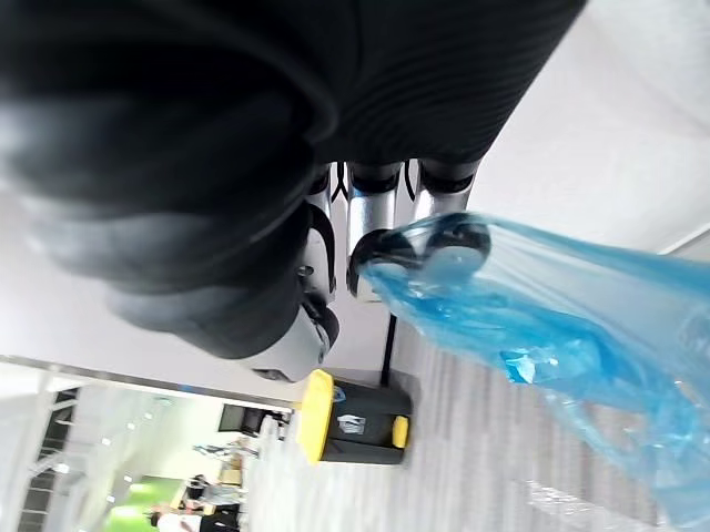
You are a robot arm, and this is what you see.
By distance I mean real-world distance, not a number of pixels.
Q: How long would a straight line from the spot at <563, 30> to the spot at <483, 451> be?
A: Around 118.2 centimeters.
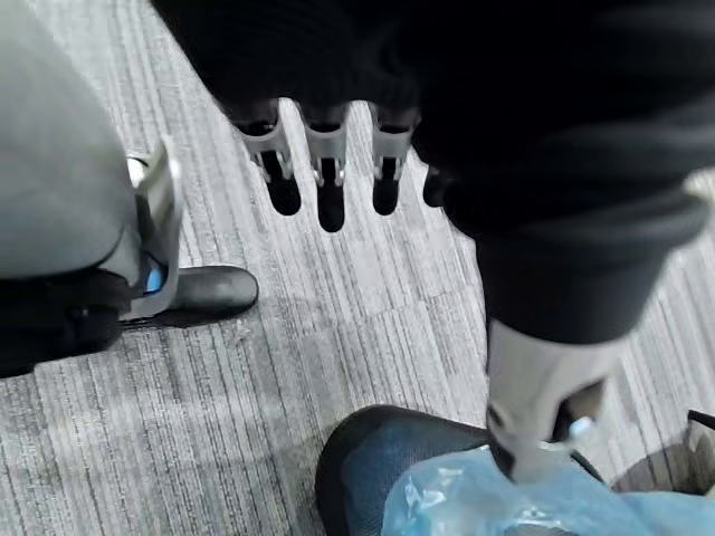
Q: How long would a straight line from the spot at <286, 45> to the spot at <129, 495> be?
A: Around 46.7 centimeters.
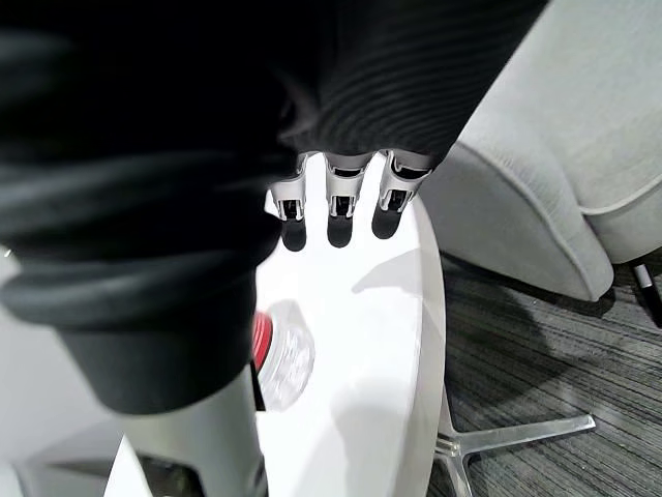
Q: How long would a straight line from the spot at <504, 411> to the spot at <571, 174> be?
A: Around 48.5 centimeters.
